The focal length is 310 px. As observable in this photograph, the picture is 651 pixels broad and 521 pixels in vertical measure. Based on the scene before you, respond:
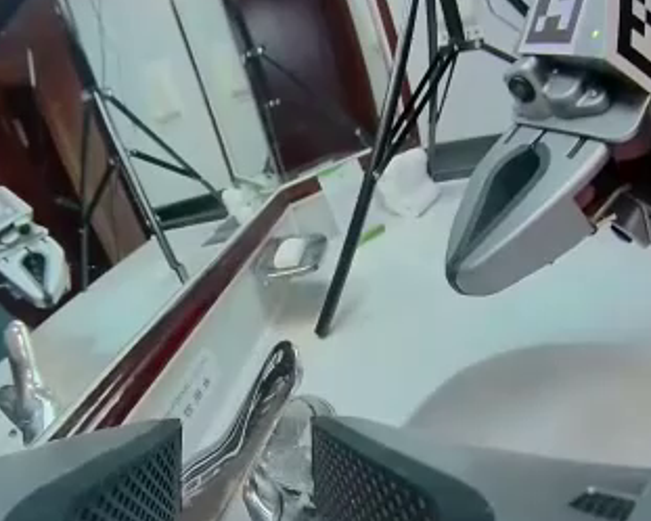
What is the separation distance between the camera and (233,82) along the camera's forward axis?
71.8 centimetres

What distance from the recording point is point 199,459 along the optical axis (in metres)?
0.145

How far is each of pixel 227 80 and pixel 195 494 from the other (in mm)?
850

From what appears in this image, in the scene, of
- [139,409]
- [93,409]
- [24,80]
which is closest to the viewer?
[93,409]

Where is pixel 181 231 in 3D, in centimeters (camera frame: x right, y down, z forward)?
(-43.2, -9.1, 87.9)

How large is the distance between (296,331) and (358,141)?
1.806 ft

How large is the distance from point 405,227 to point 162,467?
573 mm

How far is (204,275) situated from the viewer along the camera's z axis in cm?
29.9

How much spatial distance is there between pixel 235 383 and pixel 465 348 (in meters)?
0.246

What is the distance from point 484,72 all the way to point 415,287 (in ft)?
1.780

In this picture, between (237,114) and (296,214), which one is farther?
(237,114)

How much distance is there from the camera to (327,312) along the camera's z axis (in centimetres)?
37.3

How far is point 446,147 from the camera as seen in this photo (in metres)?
0.707

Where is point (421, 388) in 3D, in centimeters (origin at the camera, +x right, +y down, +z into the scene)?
(9.4, 11.9, 29.1)

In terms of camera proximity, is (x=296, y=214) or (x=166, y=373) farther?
(x=296, y=214)

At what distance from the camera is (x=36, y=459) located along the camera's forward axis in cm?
5.0

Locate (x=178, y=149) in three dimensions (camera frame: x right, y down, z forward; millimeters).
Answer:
(-401, -319, 791)

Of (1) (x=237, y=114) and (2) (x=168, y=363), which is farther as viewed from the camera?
(1) (x=237, y=114)

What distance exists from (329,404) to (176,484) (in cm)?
21.8

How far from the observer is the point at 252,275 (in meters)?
0.383

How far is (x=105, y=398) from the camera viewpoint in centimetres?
16.8

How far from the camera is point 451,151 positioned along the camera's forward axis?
2.335 ft

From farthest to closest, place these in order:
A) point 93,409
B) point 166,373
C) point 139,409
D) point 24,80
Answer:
point 24,80, point 166,373, point 139,409, point 93,409
